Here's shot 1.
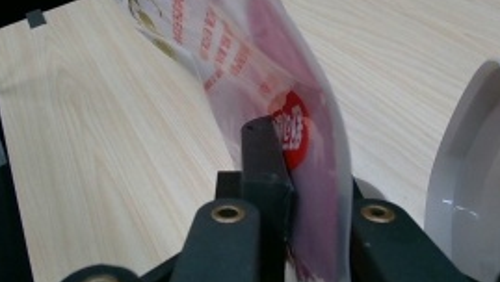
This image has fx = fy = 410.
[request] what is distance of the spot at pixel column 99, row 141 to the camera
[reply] 35.3 centimetres
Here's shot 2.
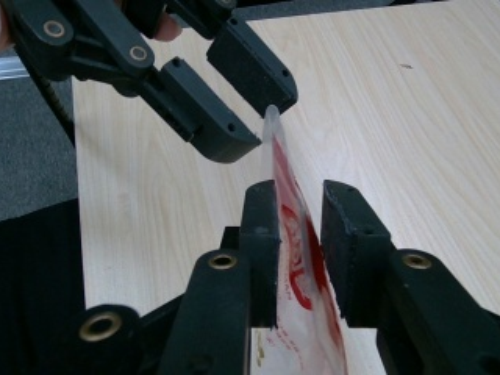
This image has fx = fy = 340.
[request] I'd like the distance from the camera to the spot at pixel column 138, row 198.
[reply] 30.7 centimetres
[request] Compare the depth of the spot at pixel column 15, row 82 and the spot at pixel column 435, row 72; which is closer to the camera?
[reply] The spot at pixel column 435, row 72
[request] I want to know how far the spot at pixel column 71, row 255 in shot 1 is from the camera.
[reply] 28.1 centimetres
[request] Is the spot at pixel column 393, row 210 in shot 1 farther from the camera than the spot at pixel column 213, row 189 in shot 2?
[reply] No
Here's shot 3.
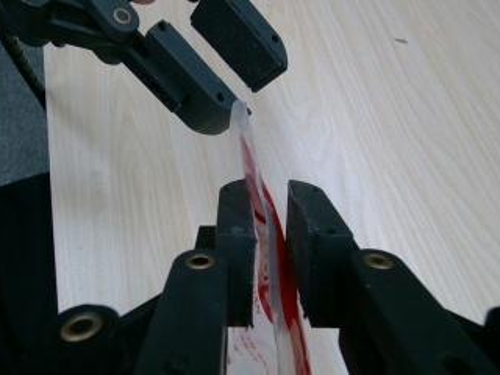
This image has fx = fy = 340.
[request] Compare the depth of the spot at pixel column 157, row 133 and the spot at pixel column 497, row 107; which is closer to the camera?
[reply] The spot at pixel column 157, row 133
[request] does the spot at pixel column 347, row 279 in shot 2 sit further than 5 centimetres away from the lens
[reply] Yes
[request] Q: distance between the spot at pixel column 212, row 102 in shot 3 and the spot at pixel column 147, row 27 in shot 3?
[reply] 29.5 centimetres
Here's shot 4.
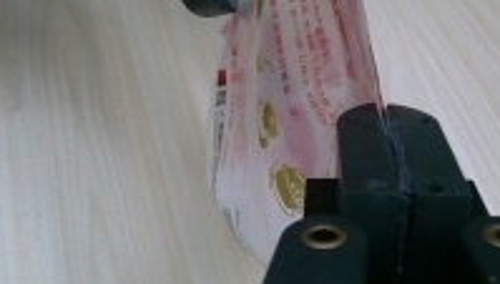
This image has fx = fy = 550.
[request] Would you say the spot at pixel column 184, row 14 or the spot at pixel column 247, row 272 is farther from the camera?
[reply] The spot at pixel column 184, row 14
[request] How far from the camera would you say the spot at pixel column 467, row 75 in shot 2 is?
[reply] 40.1 centimetres
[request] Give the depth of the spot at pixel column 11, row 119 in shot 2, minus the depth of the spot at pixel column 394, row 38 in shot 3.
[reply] 67.3 centimetres
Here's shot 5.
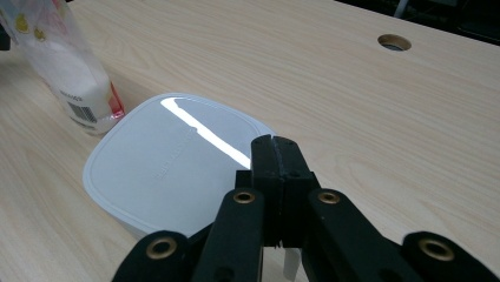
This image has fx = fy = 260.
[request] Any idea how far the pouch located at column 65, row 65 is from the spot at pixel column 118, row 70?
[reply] 15.8 centimetres
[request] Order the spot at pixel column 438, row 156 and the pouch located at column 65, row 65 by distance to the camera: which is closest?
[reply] The pouch located at column 65, row 65
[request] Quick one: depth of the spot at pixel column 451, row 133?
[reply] 28.3 centimetres
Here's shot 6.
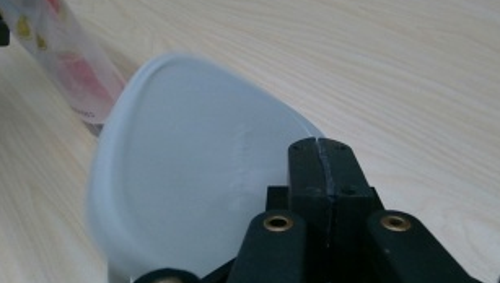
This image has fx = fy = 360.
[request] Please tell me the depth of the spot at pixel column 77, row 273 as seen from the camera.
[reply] 25.3 centimetres
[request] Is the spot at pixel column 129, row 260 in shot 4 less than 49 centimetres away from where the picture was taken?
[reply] Yes
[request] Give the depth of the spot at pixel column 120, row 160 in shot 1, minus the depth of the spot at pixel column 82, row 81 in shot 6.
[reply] 9.6 centimetres
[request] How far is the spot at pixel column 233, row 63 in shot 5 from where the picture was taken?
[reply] 36.5 centimetres
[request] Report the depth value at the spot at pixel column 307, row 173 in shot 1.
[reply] 8.3 centimetres
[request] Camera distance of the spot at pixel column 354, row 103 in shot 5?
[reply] 31.3 centimetres
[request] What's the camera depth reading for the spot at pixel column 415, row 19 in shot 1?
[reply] 42.2 centimetres
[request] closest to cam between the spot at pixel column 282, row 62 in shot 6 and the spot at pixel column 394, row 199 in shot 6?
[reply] The spot at pixel column 394, row 199 in shot 6
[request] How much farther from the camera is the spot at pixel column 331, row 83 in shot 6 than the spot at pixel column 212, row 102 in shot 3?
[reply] 21.4 centimetres
